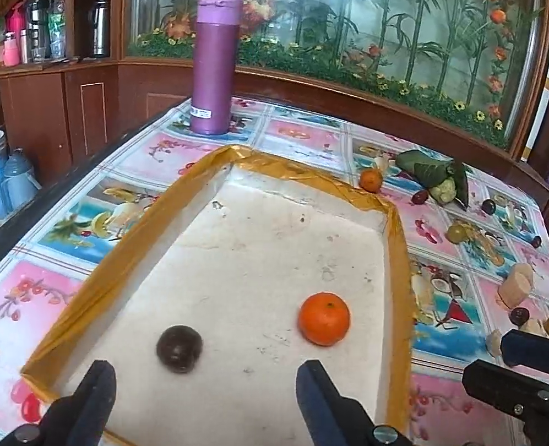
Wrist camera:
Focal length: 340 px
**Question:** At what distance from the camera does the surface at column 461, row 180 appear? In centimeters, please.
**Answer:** Roughly 46.8 cm.

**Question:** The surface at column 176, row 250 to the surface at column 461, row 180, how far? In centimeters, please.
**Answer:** It comes to 43.5 cm.

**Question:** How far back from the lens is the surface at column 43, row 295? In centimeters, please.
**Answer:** Its depth is about 19.6 cm.

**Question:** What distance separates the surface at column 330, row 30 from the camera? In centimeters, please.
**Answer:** It's about 120.8 cm away.

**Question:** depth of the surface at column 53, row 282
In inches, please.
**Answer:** It's 8.2 in away.

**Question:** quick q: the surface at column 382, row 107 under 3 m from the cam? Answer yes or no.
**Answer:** Yes.

